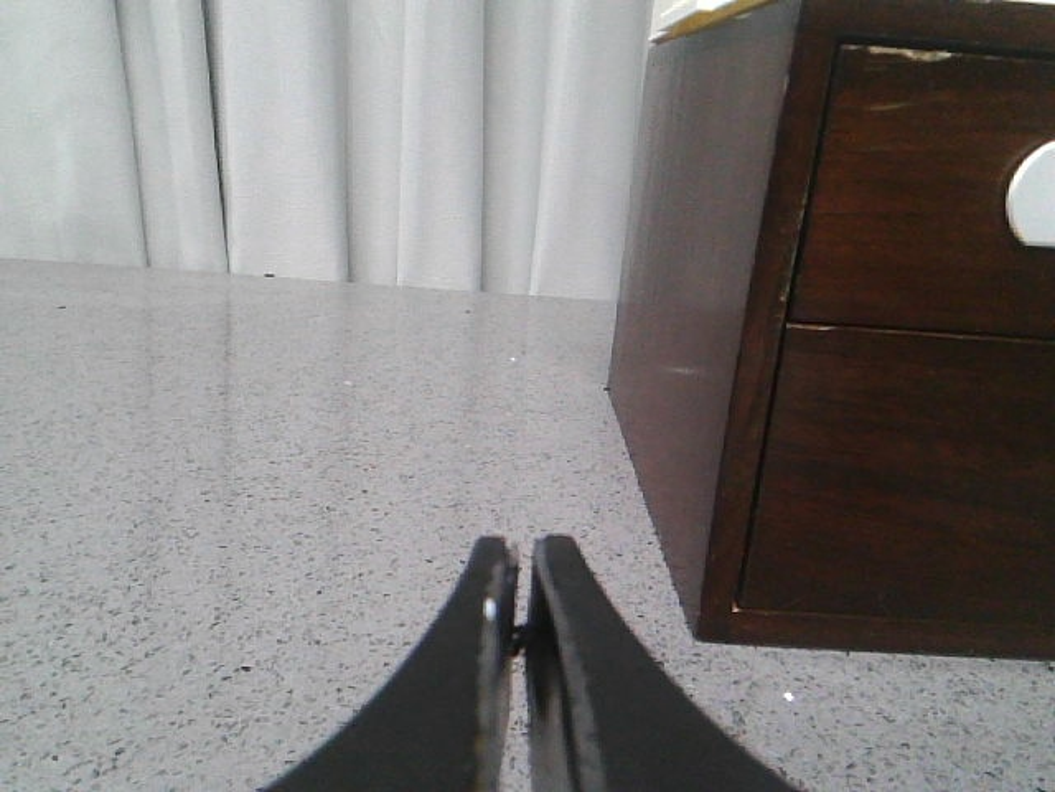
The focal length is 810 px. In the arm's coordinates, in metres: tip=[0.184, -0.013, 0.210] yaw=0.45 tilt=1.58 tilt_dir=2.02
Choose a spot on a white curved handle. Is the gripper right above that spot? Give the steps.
White curved handle: pixel (1031, 193)
Going straight down, the gripper lands: below the picture
Error right in the picture ≈ 0.144 m
Error up in the picture ≈ 0.138 m
Picture right, in the arm's axes = (cos(yaw), sin(yaw)) = (cos(0.45), sin(0.45)) = (0.900, 0.435)
Picture up, in the arm's axes = (-sin(yaw), cos(yaw)) = (-0.435, 0.900)
Move = error right × picture right + error up × picture up = 0.144 × (0.900, 0.435) + 0.138 × (-0.435, 0.900) = (0.070, 0.187) m
Goal = tip + move = (0.184, -0.013) + (0.070, 0.187) = (0.254, 0.174) m
Distance to move = √(0.070² + 0.187²) = 0.200 m
Lined up (within 0.02 m)? 0.200 ≥ 0.02, so no
